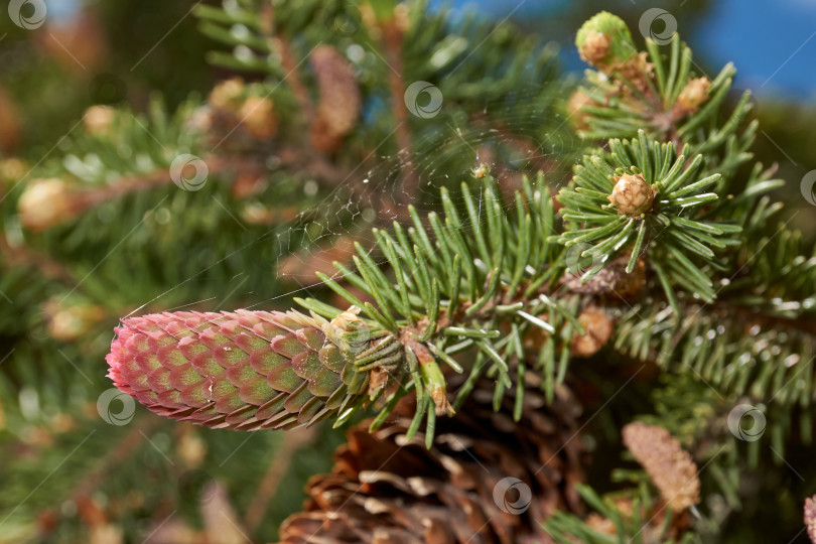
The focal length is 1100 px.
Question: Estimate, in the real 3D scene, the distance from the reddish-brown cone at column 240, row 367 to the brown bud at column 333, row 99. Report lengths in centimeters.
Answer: 12 cm.

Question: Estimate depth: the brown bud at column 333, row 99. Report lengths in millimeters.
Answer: 288 mm.

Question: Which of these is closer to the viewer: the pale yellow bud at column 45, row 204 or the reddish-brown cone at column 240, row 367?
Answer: The reddish-brown cone.

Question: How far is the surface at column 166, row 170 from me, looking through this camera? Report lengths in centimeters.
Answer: 31 cm.

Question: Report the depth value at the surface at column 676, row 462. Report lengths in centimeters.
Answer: 22 cm.

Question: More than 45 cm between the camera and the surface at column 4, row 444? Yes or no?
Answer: No.

